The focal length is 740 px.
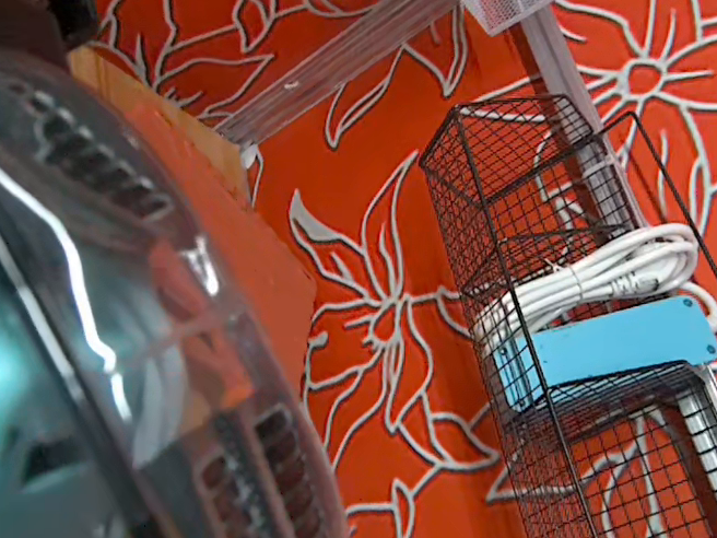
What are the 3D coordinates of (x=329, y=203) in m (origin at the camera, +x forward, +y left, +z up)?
(0.884, 0.033, 0.073)

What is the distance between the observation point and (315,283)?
0.86m

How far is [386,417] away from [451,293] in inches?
5.35

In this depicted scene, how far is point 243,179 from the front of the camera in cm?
94.5

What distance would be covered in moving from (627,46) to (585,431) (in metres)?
0.35

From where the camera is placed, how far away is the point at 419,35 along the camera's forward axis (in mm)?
872

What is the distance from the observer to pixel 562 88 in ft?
2.31

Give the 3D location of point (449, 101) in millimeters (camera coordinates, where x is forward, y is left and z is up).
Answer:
(818, -103, 175)

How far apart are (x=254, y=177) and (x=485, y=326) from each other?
0.52 metres

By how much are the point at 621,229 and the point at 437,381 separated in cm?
22.6

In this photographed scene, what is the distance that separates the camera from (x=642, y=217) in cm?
63.7

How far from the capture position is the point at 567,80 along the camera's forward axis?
2.314ft

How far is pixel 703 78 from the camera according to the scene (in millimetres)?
647

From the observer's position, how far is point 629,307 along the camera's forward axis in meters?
0.56

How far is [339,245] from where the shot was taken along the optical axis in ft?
2.81

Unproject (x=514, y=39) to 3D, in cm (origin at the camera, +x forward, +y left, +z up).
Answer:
(78.7, -16.9, 23.0)
